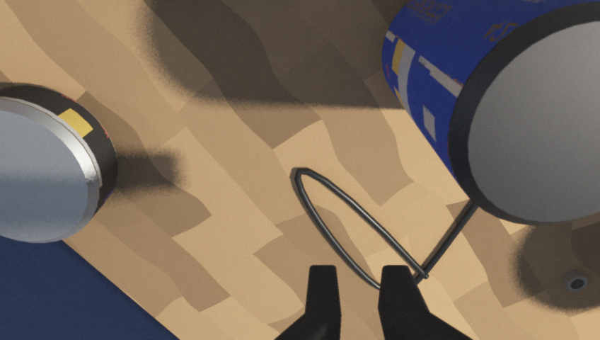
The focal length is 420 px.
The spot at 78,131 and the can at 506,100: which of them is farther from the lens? The spot at 78,131
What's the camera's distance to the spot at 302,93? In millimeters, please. 236 millimeters
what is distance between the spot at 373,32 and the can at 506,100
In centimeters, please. 12.3 centimeters
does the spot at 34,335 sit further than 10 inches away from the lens Yes
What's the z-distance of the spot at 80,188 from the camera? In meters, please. 0.223 meters
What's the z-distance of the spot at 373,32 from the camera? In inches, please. 8.7 inches
